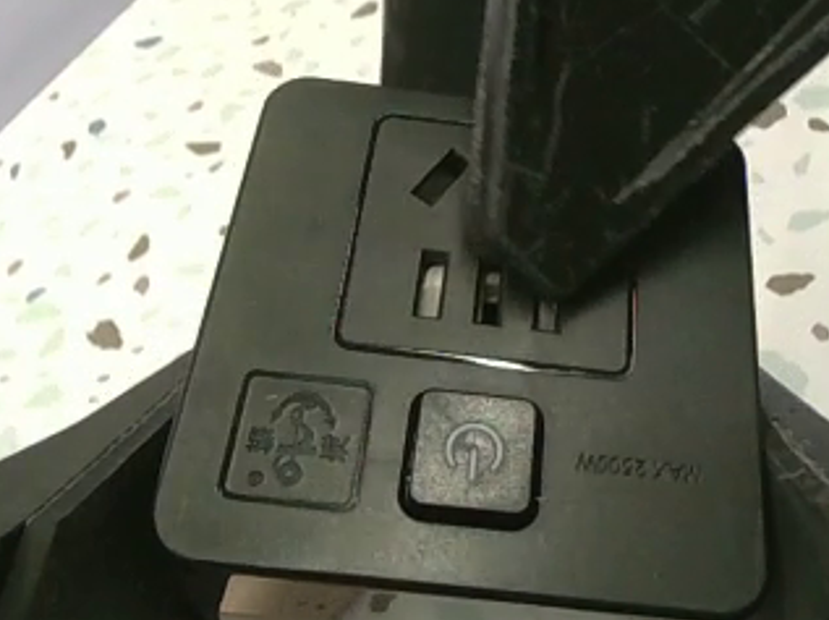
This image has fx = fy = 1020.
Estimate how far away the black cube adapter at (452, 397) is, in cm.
10.2
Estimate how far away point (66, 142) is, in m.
0.62
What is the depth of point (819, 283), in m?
0.42
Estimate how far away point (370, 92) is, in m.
0.12
